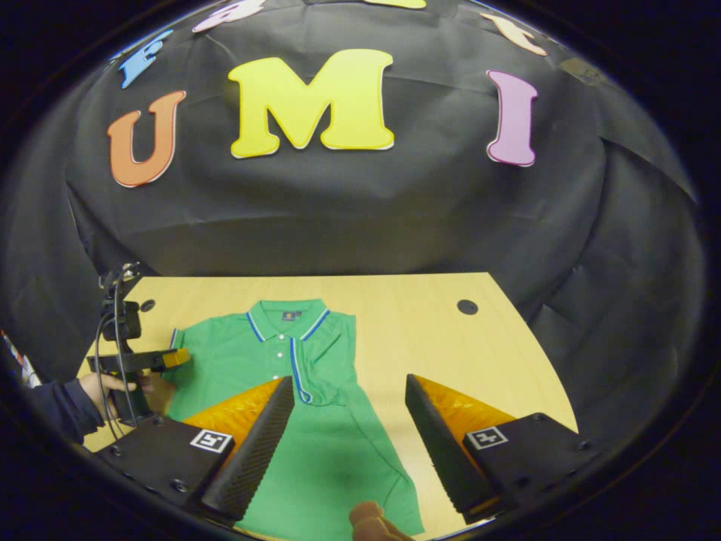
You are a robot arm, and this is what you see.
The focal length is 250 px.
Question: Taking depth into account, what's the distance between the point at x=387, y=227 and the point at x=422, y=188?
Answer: About 13.4 centimeters

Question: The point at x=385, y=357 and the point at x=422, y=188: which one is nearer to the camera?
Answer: The point at x=385, y=357

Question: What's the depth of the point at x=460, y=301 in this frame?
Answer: About 57.0 centimeters

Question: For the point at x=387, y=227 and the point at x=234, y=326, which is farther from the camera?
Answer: The point at x=387, y=227

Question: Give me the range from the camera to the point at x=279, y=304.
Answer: About 53.6 centimeters

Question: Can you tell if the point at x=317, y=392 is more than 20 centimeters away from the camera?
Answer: Yes

